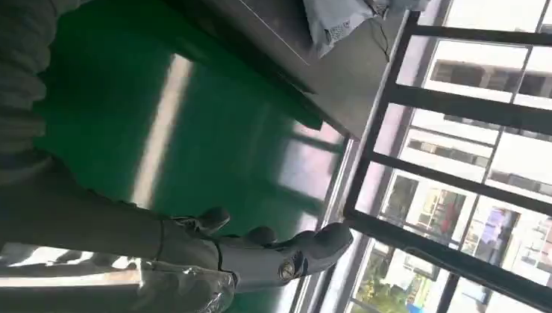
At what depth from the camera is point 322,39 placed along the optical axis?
1.145 feet

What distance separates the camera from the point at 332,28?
1.095 ft

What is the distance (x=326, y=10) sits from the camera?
314 millimetres

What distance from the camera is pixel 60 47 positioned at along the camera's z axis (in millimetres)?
227
